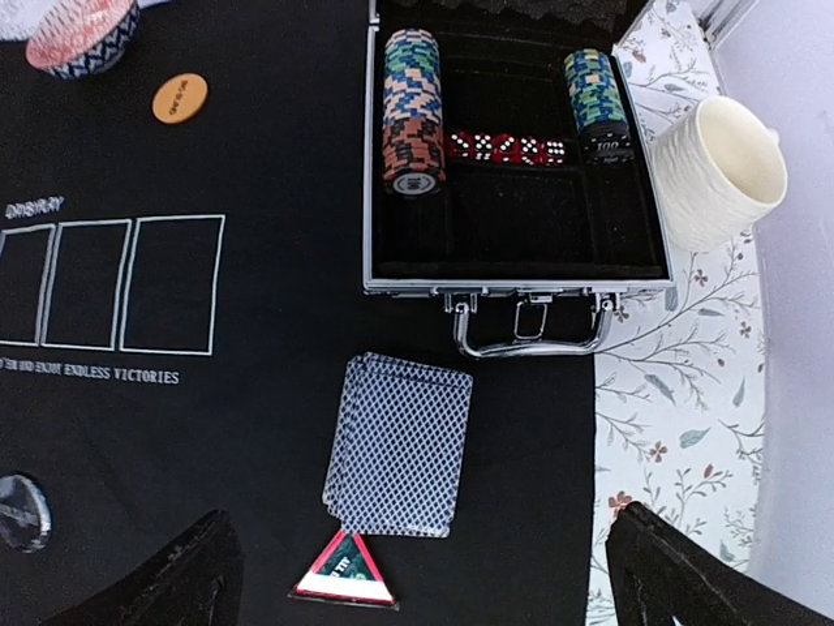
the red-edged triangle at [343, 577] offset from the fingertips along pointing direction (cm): 8
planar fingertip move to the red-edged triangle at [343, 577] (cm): left 5 / down 16
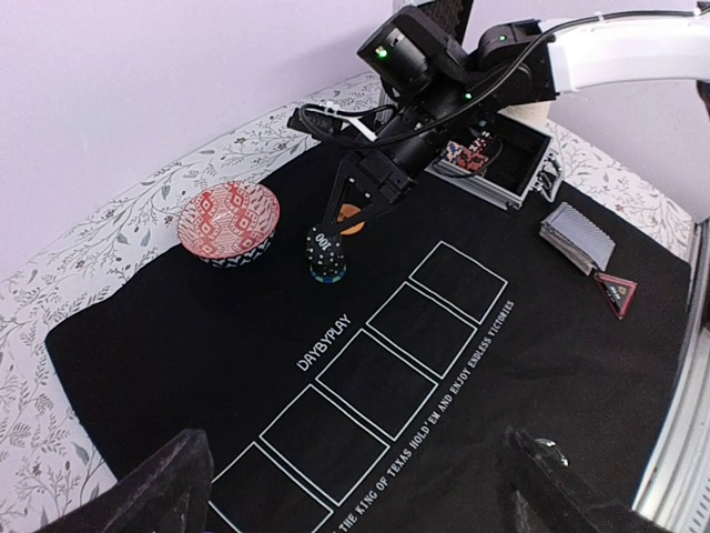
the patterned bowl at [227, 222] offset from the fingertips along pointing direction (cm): 36
